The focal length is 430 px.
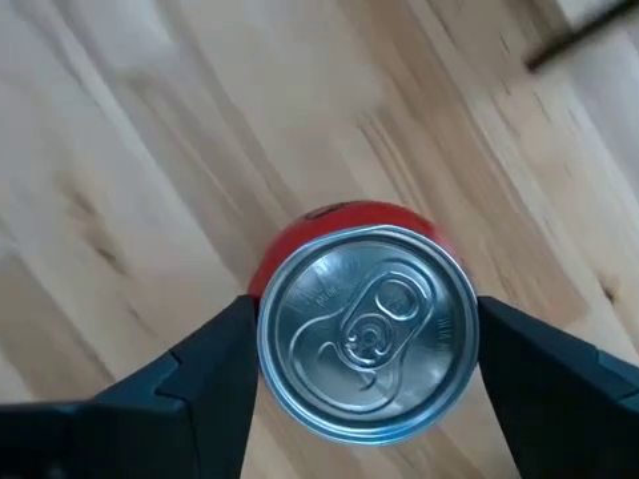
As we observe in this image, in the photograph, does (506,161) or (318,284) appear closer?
(318,284)

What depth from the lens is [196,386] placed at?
0.205ft

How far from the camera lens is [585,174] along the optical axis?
0.246 m

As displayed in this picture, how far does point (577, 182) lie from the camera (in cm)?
24.6

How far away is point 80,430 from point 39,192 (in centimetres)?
25.2

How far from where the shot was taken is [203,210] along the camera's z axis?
24.6 centimetres

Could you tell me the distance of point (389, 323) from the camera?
0.105 m

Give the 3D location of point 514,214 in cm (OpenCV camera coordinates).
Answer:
(11.3, -1.4, 24.6)

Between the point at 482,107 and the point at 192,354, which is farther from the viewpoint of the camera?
the point at 482,107

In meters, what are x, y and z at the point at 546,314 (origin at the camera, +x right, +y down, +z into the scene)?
(0.134, 0.044, 0.248)

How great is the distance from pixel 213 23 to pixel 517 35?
0.172 meters

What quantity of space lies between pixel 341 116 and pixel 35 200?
6.96 inches

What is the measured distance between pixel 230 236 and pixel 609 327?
0.749ft

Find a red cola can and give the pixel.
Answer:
[369, 333]

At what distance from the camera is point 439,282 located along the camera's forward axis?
104 millimetres

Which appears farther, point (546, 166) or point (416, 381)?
point (546, 166)

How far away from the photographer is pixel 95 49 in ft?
0.798

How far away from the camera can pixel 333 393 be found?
0.105 m
